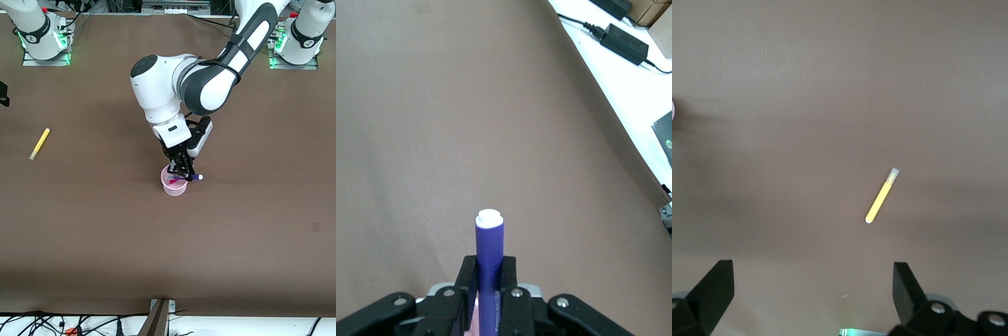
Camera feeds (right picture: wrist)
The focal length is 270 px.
Ignoring sideways offset, the yellow pen at (881,197) is ahead of the fingertips along the tool axis by 407 millimetres.
The TCP must translate sideways to align with the yellow pen at (881,197), by 115 millimetres right.
